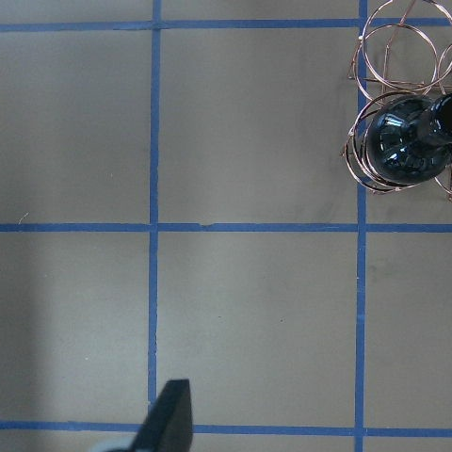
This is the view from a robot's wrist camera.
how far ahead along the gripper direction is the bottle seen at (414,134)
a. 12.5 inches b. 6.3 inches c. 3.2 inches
b
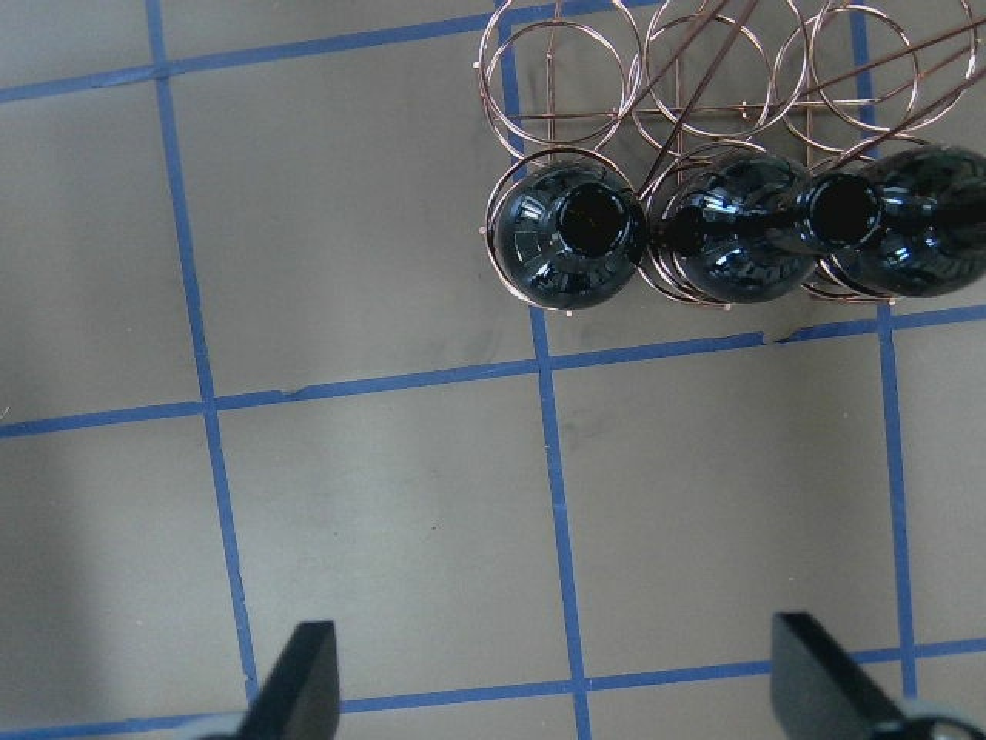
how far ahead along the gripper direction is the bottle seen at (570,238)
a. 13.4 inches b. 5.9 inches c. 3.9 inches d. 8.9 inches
c
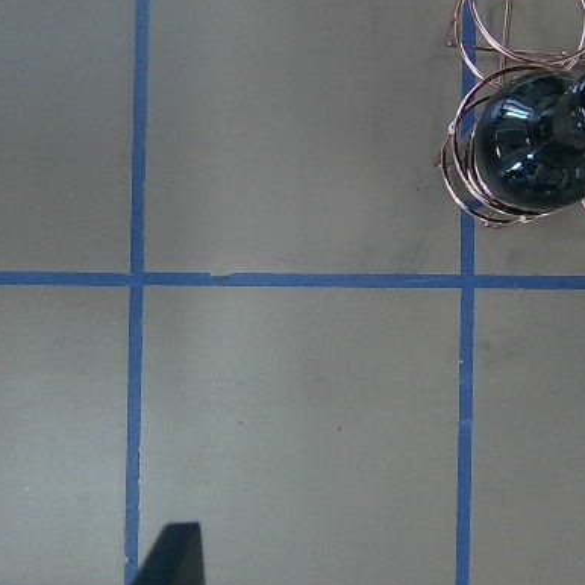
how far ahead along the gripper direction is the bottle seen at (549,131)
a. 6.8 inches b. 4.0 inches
a
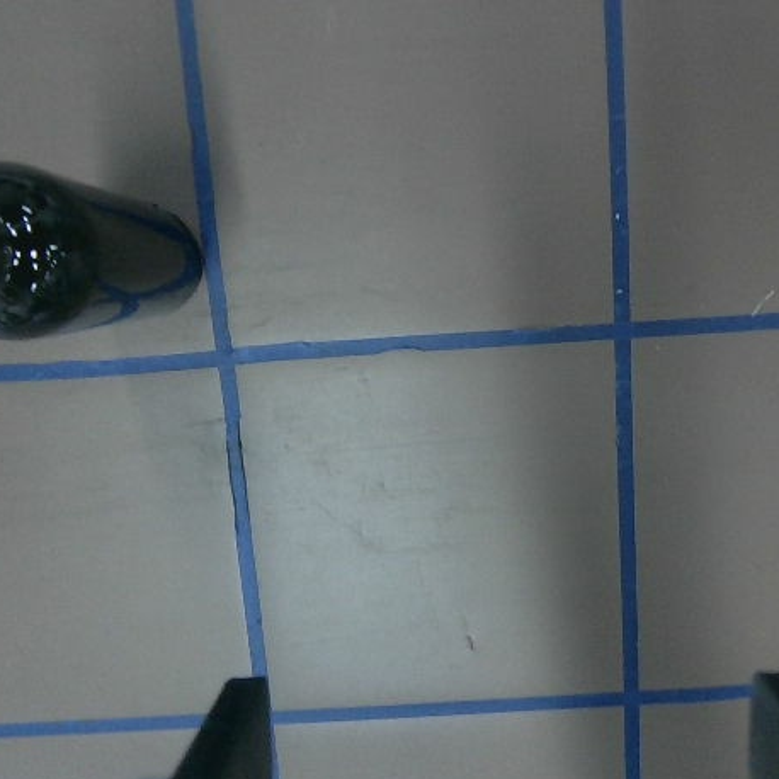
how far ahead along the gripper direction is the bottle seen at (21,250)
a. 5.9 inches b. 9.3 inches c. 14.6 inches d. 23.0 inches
a
